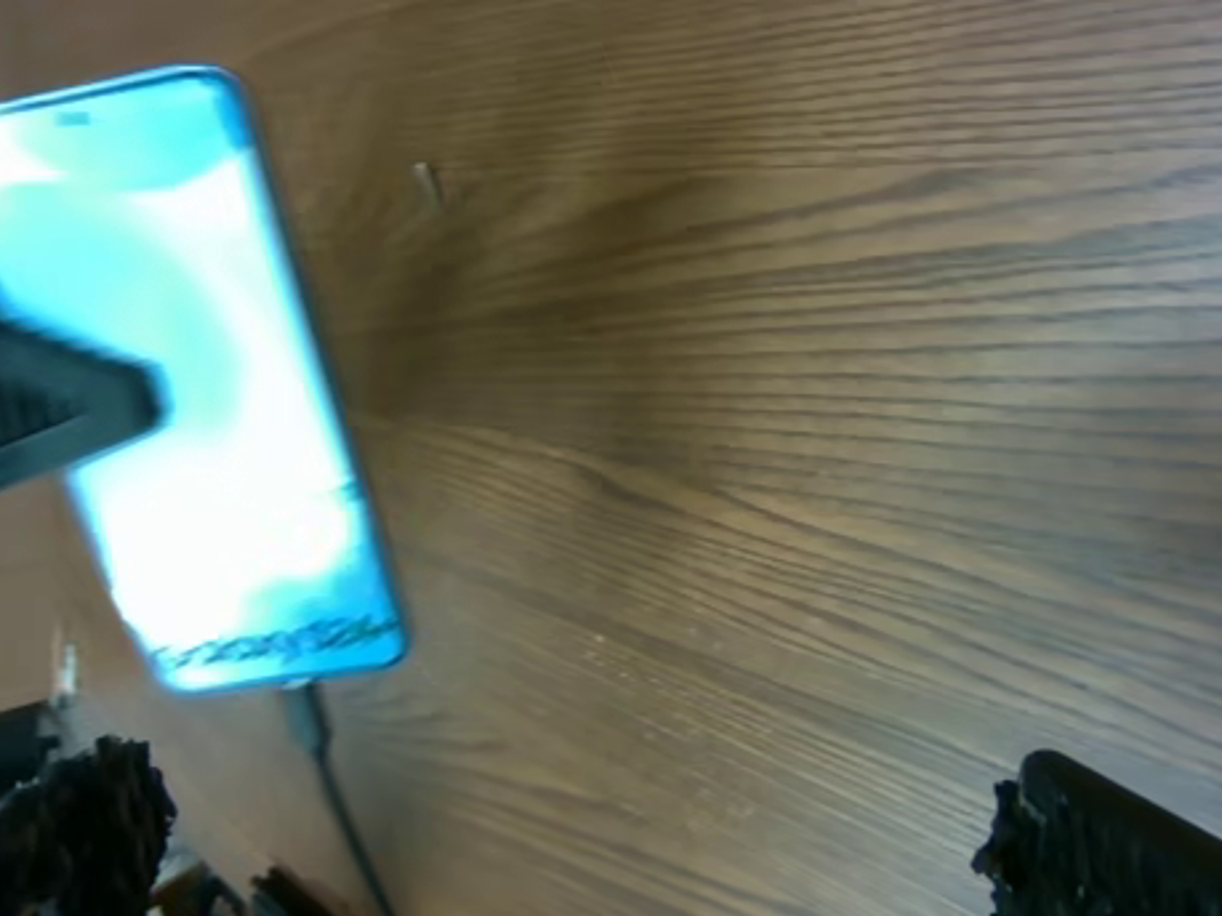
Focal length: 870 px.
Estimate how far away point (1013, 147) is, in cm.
26.2
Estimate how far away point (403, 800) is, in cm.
52.5
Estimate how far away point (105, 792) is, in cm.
8.3
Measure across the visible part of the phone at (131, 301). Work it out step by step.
True size ≈ 15.6 cm
Opposite edges: (66, 91), (248, 681)
Size in pixels = √((248 − 66)² + (681 − 91)²) = 617 px
